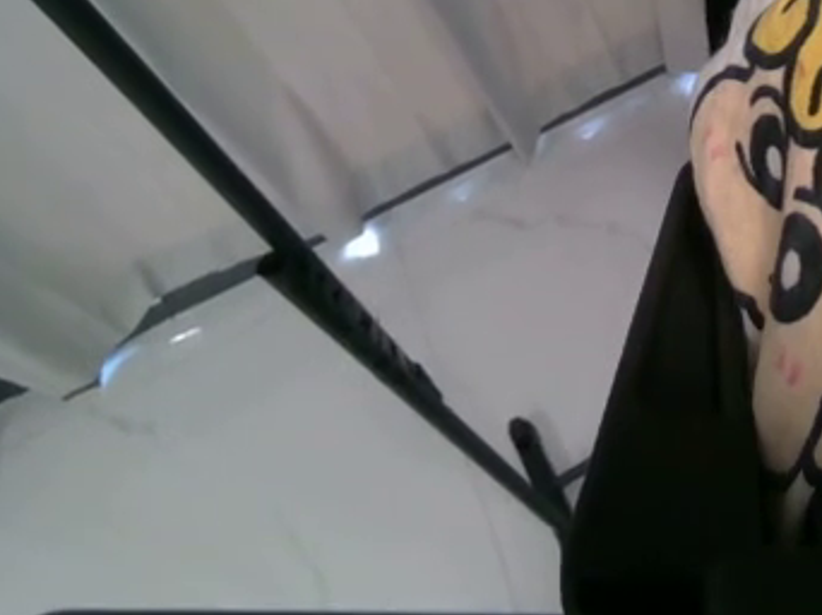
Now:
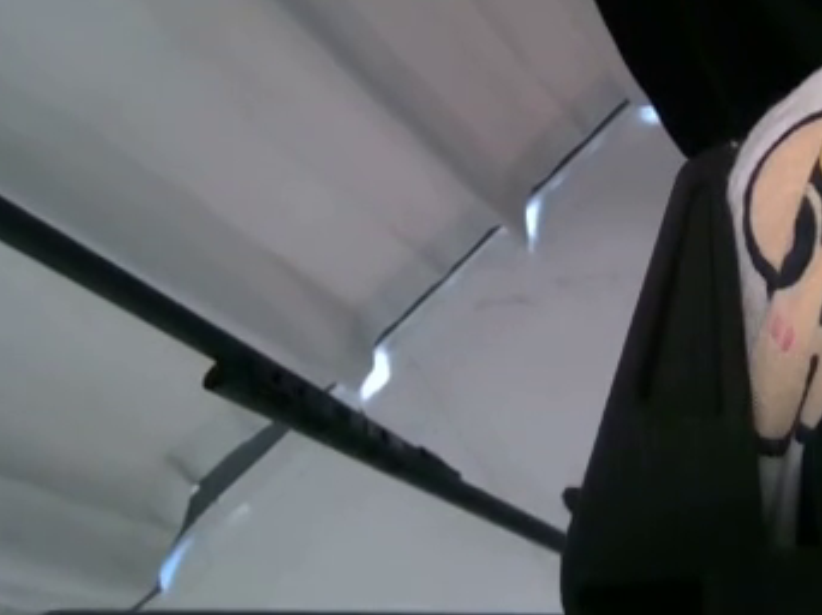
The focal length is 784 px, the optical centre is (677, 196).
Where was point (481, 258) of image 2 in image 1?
[488, 170]
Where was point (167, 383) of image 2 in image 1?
[157, 195]
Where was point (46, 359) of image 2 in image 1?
[52, 141]
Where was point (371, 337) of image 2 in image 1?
[365, 206]
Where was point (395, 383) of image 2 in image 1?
[380, 258]
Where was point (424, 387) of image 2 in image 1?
[400, 275]
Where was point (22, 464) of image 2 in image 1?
[1, 232]
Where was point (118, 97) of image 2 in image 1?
out of view
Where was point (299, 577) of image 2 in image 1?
[234, 415]
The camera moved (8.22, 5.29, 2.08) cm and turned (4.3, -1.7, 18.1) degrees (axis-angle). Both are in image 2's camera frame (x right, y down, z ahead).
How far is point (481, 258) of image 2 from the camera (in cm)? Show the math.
In image 1: (488, 170)
Lens distortion: small
Without the rotation = (488, 170) rotated by (-4.3, 1.7, -18.1) degrees = (522, 284)
Parallax in x = 522 - 481 = 41 px
Pixels from centre = 522 - 677 = -155 px
Depth = (focal length * move right - pixels from centre * move ahead) / parallax = (784 * 8.22 - (-155) * 2.08) / 41 = (6444.48 - (-322.4)) / 41 = 6766.88 / 41 = 165.0 cm
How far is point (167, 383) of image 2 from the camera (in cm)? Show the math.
In image 1: (157, 195)
Lens distortion: too large to triangulate
Estimated depth ~ 139.0 cm
